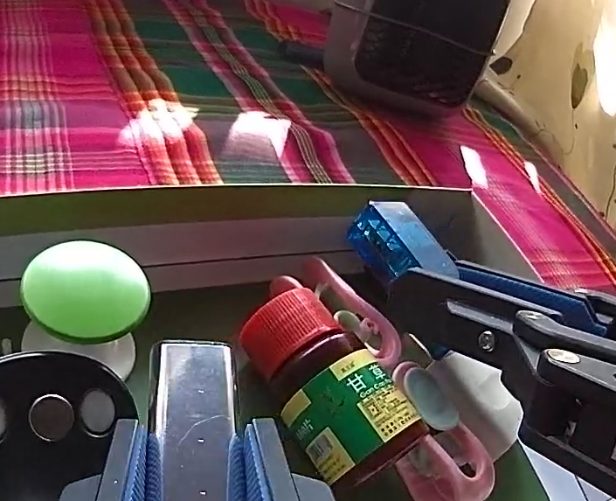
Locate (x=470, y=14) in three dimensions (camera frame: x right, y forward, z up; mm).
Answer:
(116, 330, 158)

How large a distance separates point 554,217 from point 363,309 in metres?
0.246

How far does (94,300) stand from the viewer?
0.126m

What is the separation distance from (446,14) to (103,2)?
0.249 meters

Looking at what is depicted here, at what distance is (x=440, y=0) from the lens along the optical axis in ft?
1.049

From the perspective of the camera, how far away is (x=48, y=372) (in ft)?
0.372

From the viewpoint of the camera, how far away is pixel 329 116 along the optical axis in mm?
326

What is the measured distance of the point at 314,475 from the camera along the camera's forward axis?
0.145 metres

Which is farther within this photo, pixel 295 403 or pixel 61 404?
pixel 295 403

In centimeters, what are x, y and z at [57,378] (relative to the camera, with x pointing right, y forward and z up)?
(-5.8, 11.4, -3.0)

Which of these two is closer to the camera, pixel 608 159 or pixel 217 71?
pixel 217 71

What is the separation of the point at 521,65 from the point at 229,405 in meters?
0.589

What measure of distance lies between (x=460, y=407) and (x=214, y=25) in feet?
1.084

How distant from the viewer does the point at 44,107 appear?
0.763 ft

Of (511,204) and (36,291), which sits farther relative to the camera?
(511,204)

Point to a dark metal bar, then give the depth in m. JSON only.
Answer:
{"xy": [192, 455], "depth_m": 0.105}

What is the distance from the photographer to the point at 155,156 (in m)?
0.231

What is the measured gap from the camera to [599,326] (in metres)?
0.143
